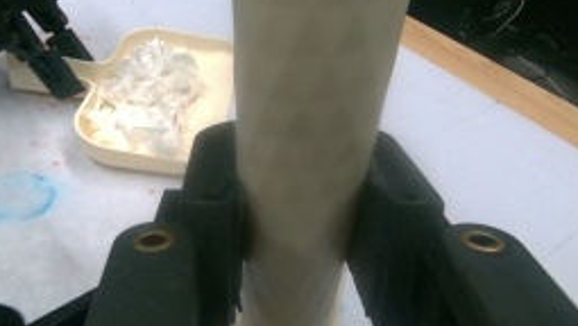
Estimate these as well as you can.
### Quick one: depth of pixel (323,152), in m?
0.077

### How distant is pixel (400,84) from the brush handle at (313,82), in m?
0.407

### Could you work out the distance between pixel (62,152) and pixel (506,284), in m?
0.329

